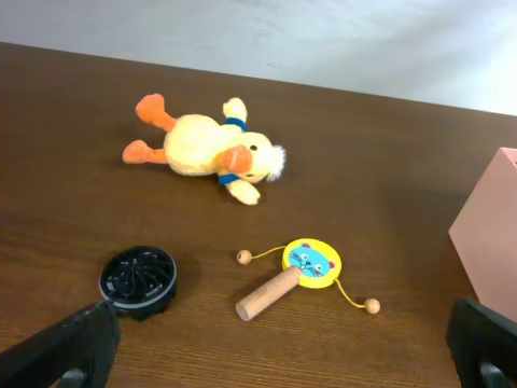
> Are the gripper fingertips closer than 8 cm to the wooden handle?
no
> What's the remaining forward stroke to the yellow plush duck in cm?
~25.1 cm
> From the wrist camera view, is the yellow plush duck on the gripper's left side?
yes
